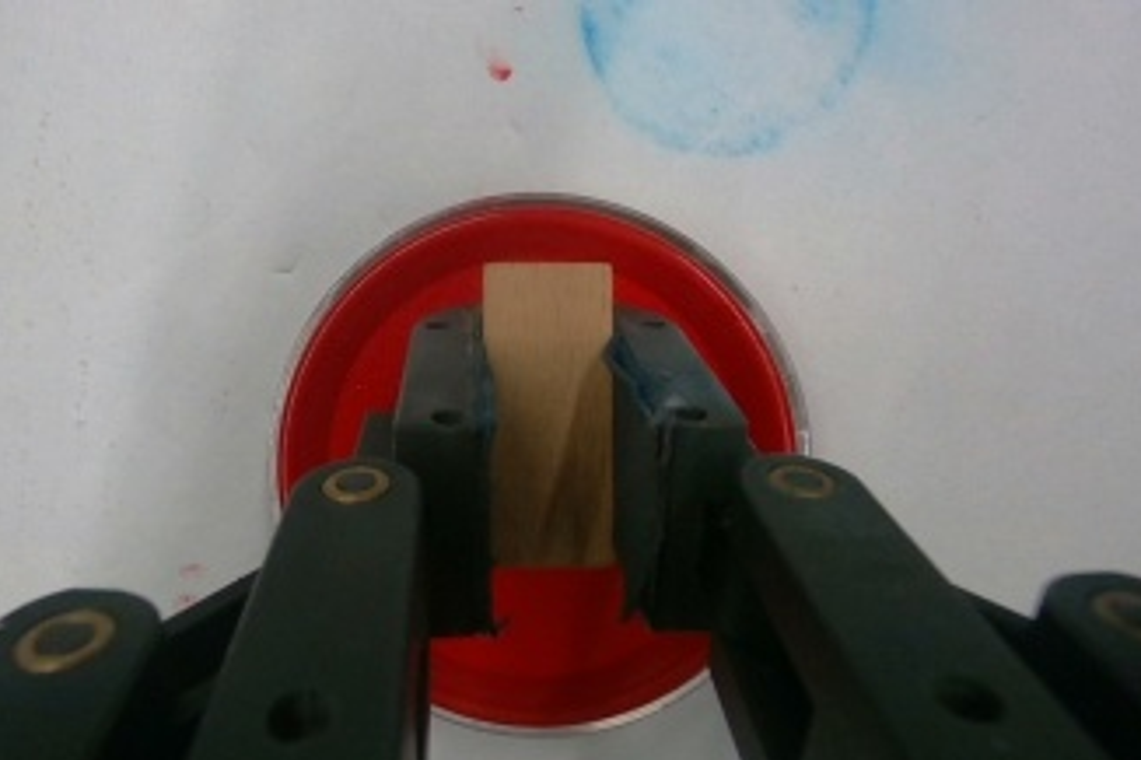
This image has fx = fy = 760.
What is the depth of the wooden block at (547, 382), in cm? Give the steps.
Actual span ≈ 3.8 cm
Opposite edges: (547, 264), (547, 565)
Span in pixels = 565 − 264 = 301 px
Distance = focal length × actual span / span in pixels = 760 × 3.8 / 301 = 9.6 cm
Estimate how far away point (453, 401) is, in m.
0.079
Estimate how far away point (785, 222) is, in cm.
12.1
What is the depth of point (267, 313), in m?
0.130
